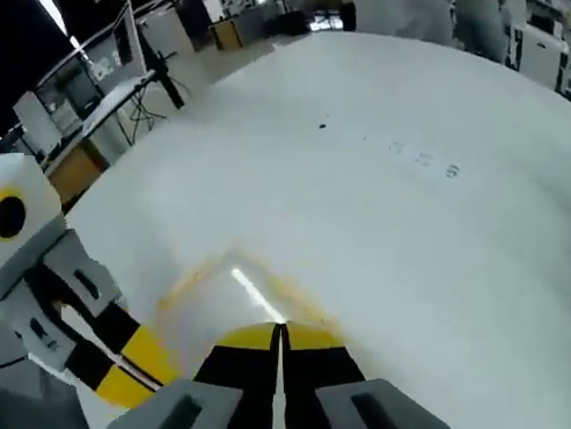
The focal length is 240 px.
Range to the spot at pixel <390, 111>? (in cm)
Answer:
35.4
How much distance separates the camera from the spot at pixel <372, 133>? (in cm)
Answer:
33.2
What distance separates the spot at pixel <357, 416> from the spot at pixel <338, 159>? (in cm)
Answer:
30.5
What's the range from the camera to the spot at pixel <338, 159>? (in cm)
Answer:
31.9
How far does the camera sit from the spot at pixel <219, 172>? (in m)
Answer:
0.375
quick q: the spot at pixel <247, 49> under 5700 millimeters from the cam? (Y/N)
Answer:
Y
